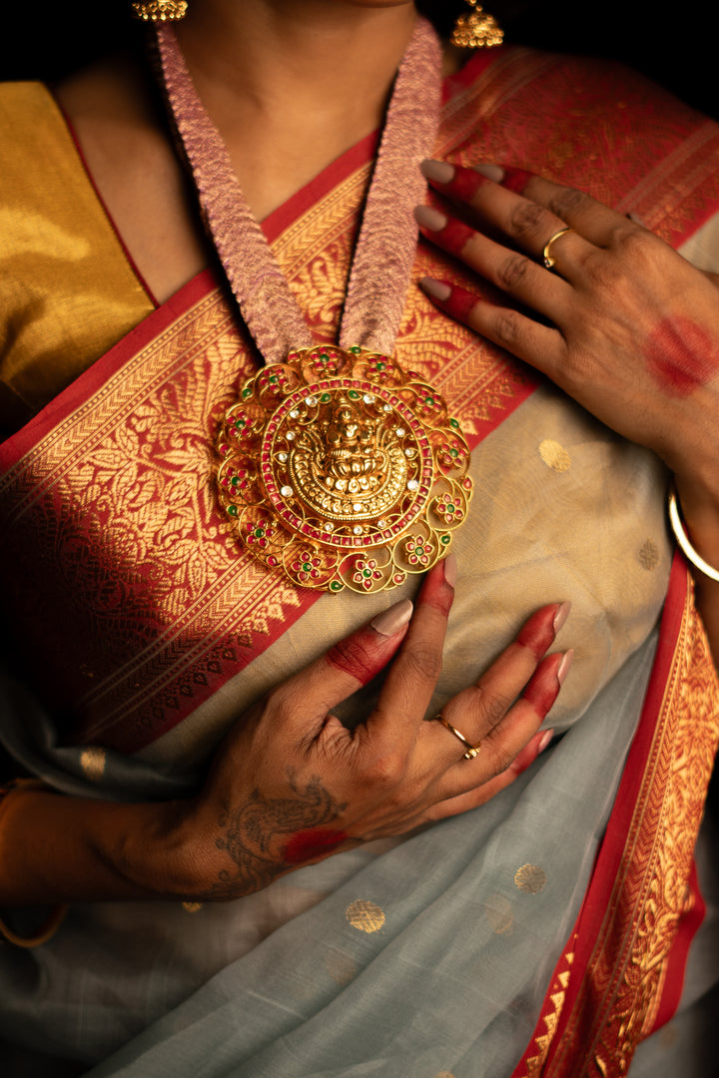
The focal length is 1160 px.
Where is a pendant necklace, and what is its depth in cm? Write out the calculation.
Position in the image: (345, 402)
Edges: (168, 27), (354, 588)
Size in pixels = √((354 - 168)² + (588 - 27)²) = 591 px
Real size ≈ 22.5 cm
Depth = focal length × real size / size in pixels = 1160 × 22.5 / 591 = 44.2 cm
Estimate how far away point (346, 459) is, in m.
0.423
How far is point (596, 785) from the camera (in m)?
0.499
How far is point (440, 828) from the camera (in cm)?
48.9
